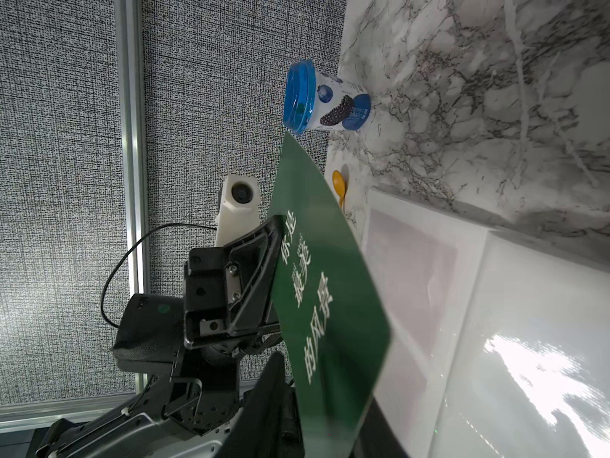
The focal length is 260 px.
Query: Give me the depth of the surface at column 45, row 266.
Result: Roughly 55.3cm.
Query: Give me the depth of the surface at column 501, row 375.
Result: I'd estimate 16.7cm.
Query: At what distance from the camera does the surface at column 256, row 284 appear?
Result: Somewhere near 16.9cm.
Query: Is the surface at column 91, row 253 in excess of 30cm from the lens?
Result: yes
Query: I'd like to know which is nearer the camera: the surface at column 97, row 160 or the surface at column 512, row 352.
Result: The surface at column 512, row 352 is closest.
Query: The surface at column 164, row 170: less than 36cm from camera?
Result: no
Query: Tell me the distance between the surface at column 256, row 284 and the surface at column 97, row 160.
Result: About 53.9cm apart.
